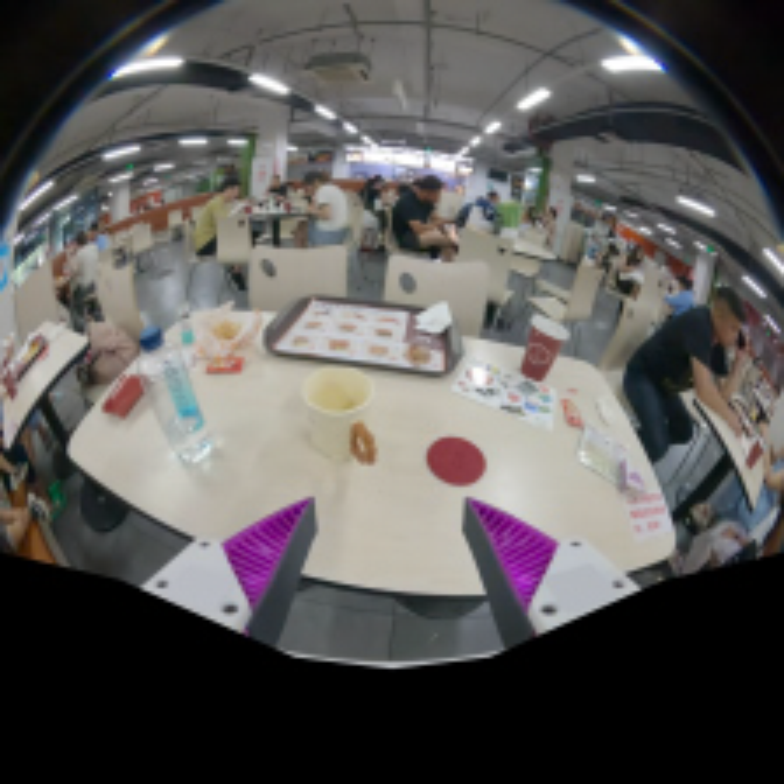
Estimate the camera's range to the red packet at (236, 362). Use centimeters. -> 55.6
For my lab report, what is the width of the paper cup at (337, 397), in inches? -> 2.5
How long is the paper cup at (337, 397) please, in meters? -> 0.125
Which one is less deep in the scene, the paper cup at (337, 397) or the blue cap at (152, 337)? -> blue cap
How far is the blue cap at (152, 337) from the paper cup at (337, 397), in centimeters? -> 26.9
